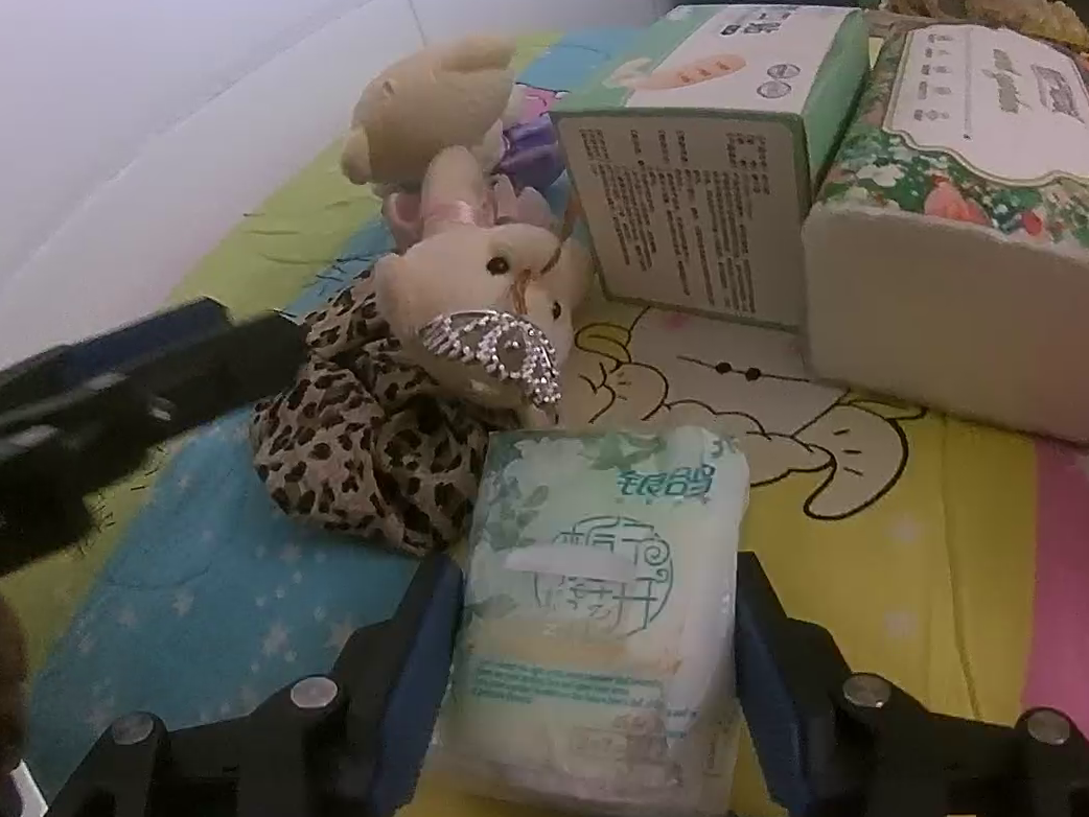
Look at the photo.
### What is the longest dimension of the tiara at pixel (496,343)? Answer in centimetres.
2.8

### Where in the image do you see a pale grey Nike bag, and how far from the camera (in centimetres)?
Pale grey Nike bag not visible.

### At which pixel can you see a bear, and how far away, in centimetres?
(434,97), 16.2 cm

